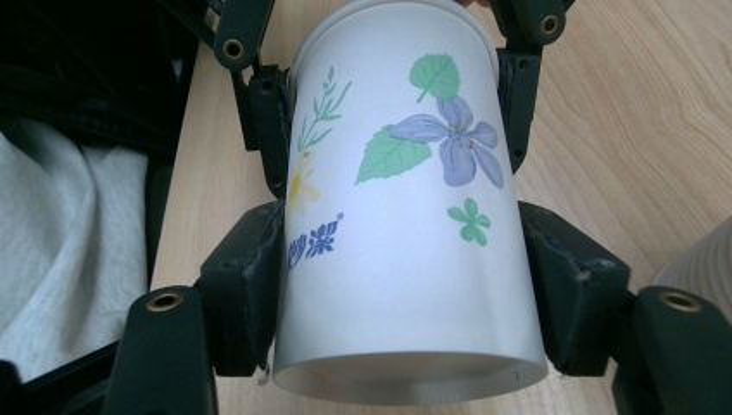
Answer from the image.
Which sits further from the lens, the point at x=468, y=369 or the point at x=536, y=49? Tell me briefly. It's the point at x=536, y=49.
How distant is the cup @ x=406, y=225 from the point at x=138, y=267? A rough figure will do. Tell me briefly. Roughly 217mm.
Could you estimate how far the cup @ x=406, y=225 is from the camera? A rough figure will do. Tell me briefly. Estimated at 62mm.
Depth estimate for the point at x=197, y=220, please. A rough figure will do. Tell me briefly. I'd estimate 226mm.
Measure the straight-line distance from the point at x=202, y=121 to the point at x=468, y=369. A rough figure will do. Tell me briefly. approx 263mm
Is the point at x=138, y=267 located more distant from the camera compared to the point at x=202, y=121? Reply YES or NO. NO
